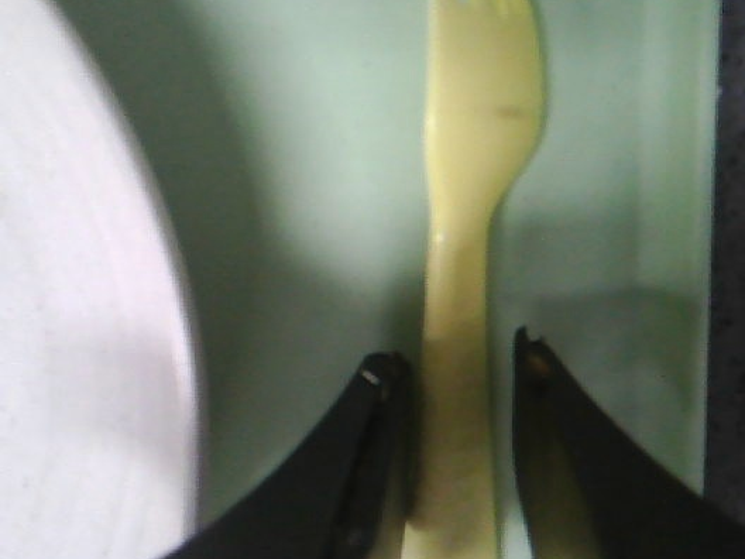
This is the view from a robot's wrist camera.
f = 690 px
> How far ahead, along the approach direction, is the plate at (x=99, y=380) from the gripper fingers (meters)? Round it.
0.01 meters
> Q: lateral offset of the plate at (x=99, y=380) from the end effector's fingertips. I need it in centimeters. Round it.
7 centimeters left
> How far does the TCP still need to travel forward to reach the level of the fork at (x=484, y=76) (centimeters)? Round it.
2 centimeters
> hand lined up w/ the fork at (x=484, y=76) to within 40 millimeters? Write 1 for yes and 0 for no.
0
